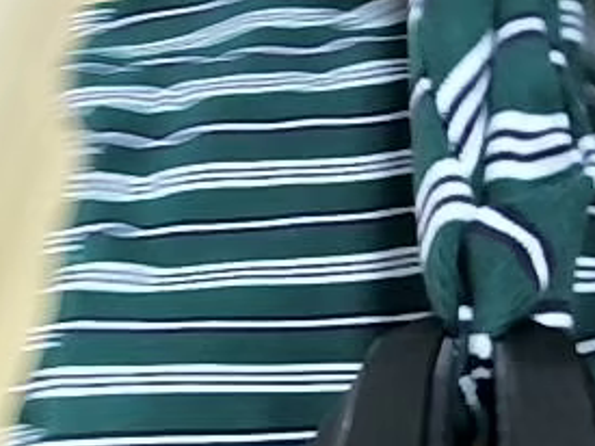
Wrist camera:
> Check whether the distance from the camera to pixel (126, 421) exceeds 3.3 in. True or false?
true
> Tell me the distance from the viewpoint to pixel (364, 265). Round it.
0.19 m
